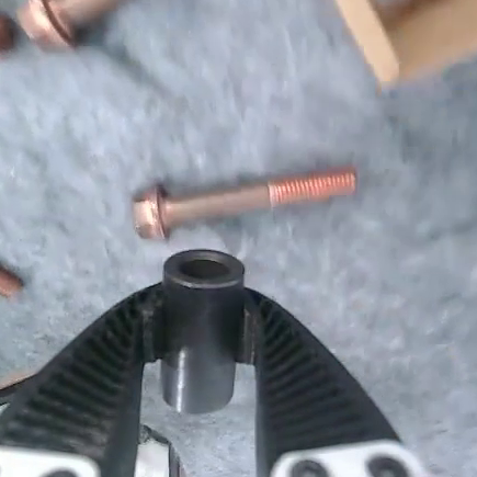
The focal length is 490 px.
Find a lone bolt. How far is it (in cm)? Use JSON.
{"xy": [239, 202], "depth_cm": 16.7}
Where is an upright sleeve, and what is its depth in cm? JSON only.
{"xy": [203, 336], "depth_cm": 11.0}
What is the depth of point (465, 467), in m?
0.221
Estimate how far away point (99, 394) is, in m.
0.089
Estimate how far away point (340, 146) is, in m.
0.160
